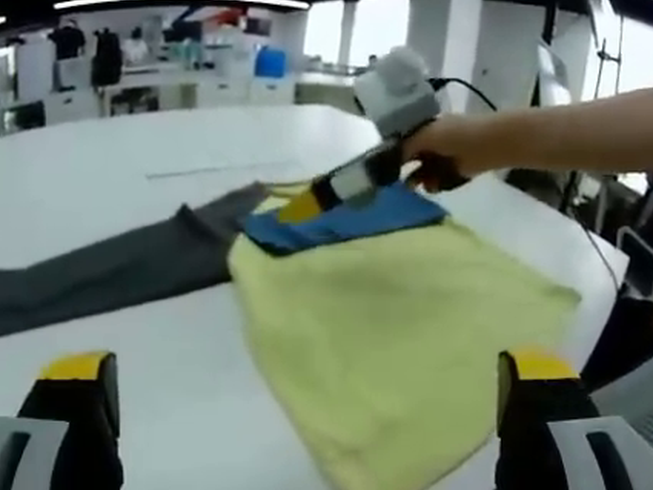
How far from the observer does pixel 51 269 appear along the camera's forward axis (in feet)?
0.820

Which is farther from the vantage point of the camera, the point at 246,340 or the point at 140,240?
the point at 140,240

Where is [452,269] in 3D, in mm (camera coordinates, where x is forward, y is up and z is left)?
(363, -30, -147)

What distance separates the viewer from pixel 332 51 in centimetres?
518.6

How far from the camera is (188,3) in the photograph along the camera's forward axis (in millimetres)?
4404

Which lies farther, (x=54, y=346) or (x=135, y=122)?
(x=135, y=122)

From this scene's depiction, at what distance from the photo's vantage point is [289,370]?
0.744 feet

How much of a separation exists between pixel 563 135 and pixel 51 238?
56.9 cm

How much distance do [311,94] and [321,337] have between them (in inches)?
113.66

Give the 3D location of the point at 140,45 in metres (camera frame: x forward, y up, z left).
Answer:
(4.347, 3.546, 3.312)

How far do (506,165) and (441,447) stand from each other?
241 mm

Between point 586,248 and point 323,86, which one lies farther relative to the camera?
point 323,86

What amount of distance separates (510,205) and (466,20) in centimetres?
413.5

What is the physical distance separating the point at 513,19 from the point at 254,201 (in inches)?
194.12

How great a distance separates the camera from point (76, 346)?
200 millimetres

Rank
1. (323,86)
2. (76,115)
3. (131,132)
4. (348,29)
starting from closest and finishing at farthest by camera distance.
(131,132)
(76,115)
(323,86)
(348,29)

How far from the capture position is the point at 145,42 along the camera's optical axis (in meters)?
4.378

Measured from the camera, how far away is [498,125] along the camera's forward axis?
0.250m

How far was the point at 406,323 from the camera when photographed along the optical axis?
282 millimetres

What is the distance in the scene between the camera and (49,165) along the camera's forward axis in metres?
0.480

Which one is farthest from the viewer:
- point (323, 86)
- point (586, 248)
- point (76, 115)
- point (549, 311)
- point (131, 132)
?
point (323, 86)

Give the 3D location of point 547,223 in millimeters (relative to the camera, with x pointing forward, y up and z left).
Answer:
(526, 32, -429)

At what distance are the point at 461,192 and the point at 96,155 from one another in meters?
0.749
